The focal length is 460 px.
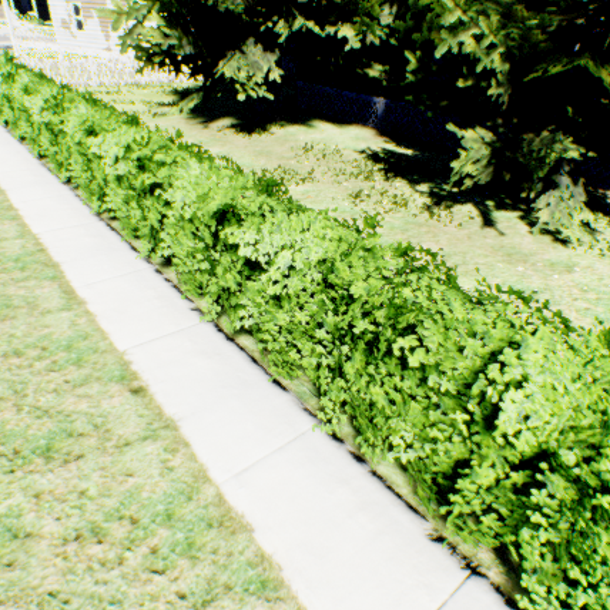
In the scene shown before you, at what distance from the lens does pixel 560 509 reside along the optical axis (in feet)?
9.54

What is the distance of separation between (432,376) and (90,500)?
114 inches

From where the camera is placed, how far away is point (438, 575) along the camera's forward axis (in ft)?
11.1

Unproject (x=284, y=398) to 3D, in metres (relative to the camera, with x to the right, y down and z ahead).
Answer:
(-0.22, 0.98, 4.84)

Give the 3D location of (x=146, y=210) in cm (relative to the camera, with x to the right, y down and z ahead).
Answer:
(-228, -137, 653)

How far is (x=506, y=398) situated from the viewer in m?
2.74

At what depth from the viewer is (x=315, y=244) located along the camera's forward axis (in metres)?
4.20

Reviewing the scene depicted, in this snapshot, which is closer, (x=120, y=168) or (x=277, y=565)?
(x=277, y=565)

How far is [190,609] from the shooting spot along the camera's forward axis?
3.12 meters

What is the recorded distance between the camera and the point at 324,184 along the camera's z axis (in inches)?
444

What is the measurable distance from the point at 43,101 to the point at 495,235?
32.5 ft

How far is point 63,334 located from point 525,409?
16.8ft

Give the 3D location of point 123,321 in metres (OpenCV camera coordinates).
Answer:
(-2.33, 0.20, 5.87)

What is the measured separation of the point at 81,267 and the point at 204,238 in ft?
8.82

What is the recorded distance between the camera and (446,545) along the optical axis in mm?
3581

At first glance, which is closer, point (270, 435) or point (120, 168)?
point (270, 435)

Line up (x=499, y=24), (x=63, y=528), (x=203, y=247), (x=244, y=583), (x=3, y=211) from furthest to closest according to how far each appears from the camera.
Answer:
(x=3, y=211) → (x=499, y=24) → (x=203, y=247) → (x=63, y=528) → (x=244, y=583)

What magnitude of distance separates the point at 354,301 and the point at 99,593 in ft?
9.04

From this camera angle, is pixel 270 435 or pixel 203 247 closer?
pixel 270 435

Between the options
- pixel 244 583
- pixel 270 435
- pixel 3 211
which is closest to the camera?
pixel 244 583

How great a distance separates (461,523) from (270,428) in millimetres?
1904

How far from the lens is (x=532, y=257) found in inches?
326

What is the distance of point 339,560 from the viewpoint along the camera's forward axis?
344 cm
